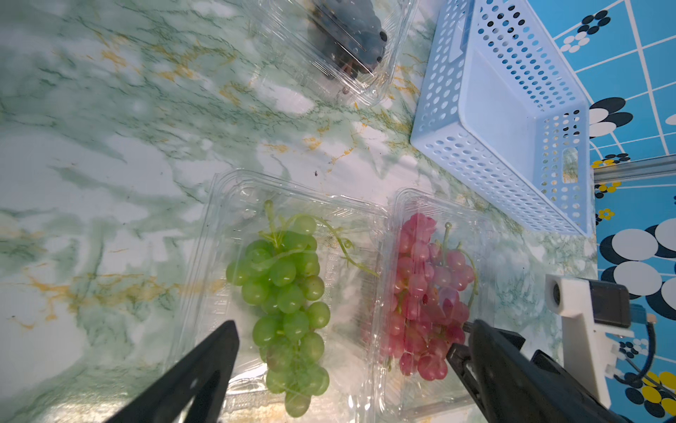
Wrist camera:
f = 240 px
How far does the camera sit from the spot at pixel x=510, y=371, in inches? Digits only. 2.7
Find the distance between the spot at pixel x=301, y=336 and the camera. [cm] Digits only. 17.5
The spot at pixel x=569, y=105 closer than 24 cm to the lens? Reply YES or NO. NO
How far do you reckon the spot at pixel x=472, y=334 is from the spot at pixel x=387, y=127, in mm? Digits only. 236
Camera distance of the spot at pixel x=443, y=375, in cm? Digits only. 22.7
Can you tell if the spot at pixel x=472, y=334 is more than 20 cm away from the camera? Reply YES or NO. NO
